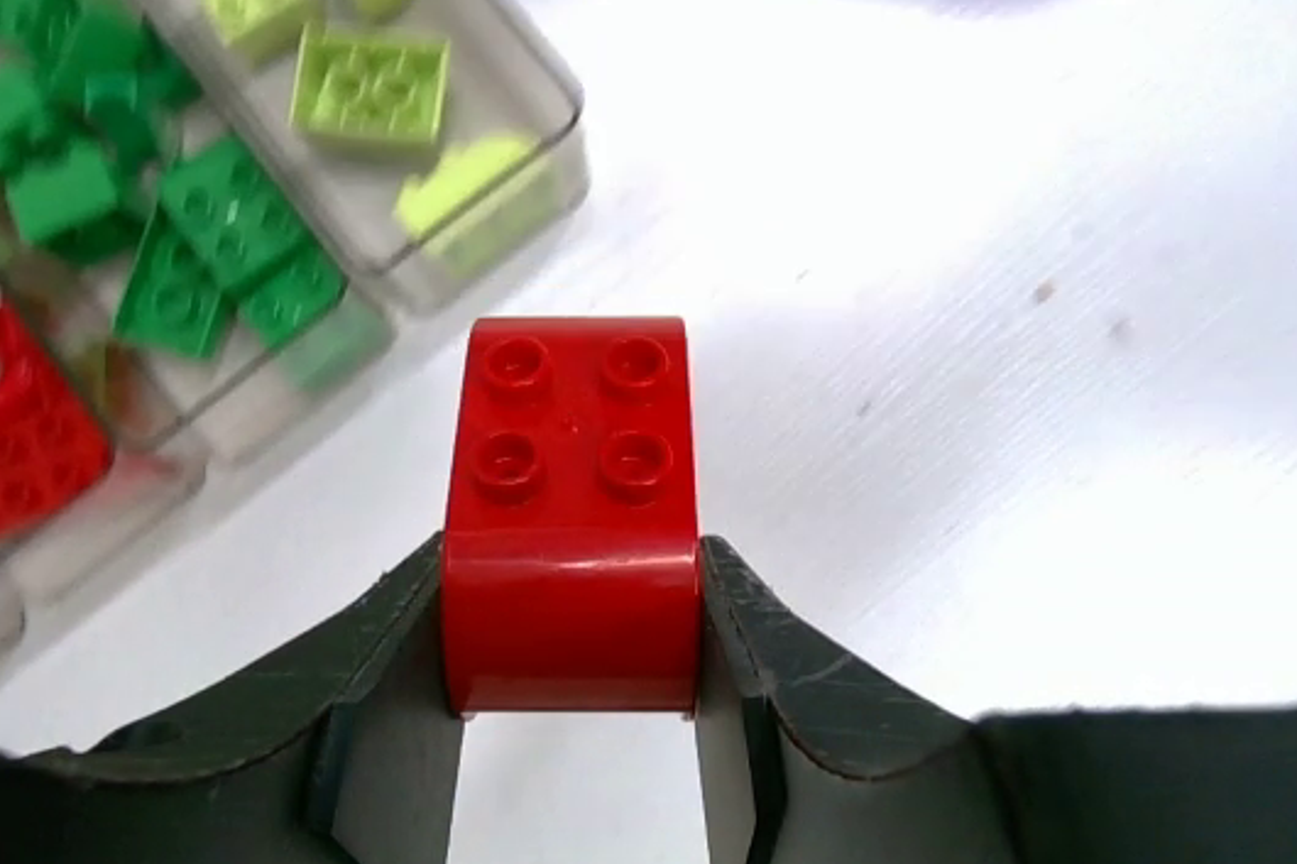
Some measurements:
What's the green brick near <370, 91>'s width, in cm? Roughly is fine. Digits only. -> 5
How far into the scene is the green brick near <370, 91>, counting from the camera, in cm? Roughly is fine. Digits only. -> 30
